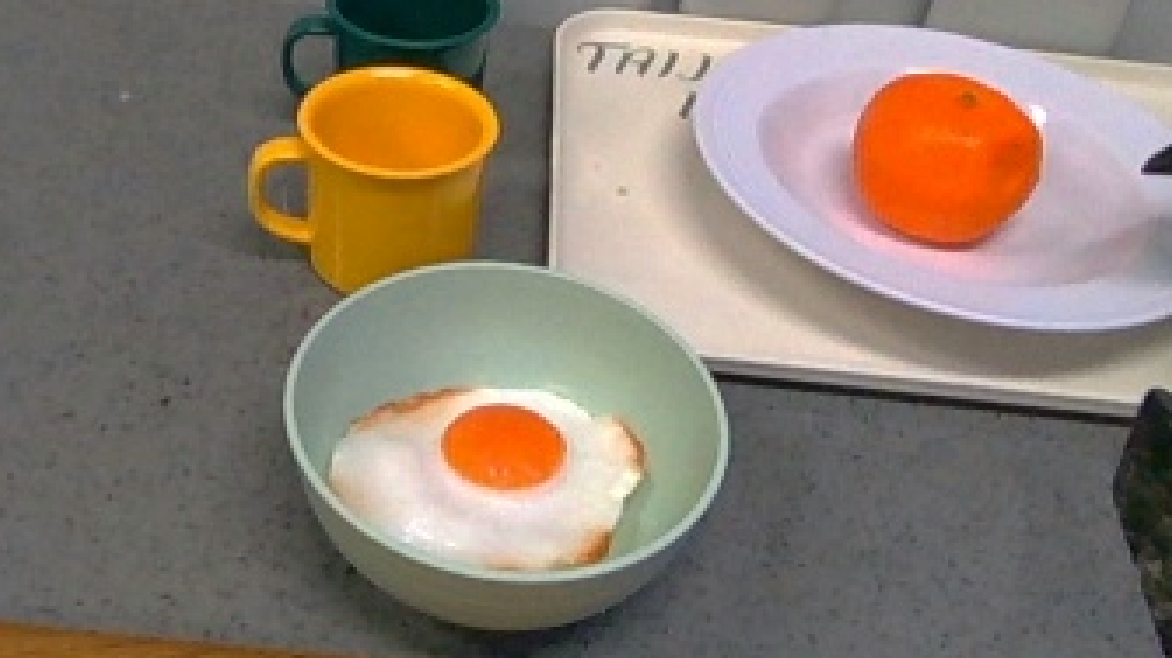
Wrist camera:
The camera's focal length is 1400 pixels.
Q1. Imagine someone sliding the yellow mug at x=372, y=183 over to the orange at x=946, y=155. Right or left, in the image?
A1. Right.

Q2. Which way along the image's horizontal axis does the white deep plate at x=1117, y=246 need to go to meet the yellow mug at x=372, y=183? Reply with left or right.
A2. Left.

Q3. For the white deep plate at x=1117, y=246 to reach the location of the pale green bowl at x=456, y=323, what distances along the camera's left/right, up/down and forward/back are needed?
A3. Left: 29.3 cm / down: 2.0 cm / back: 12.1 cm.

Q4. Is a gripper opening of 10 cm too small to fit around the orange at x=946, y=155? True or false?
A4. False.

